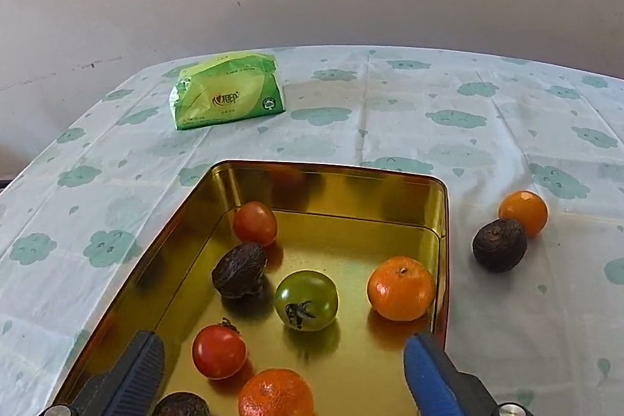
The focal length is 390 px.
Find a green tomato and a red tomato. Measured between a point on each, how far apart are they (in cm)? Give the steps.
Green tomato: pixel (308, 295), depth ≈ 21.4 cm
Red tomato: pixel (255, 224), depth ≈ 27.3 cm
Gap in the image plane ≈ 5.3 cm
Depth gap = 27.3 - 21.4 = 5.9 cm
Straight-line distance = sqrt(gap in the image plane^2 + depth gap^2) = sqrt(5.3^2 + 5.9^2) = 7.9 cm
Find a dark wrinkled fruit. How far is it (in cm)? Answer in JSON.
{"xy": [500, 244], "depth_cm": 22.9}
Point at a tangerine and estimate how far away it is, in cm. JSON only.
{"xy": [277, 398], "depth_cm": 17.3}
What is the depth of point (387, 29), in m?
0.759
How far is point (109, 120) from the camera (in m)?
0.535
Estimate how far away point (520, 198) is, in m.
0.249
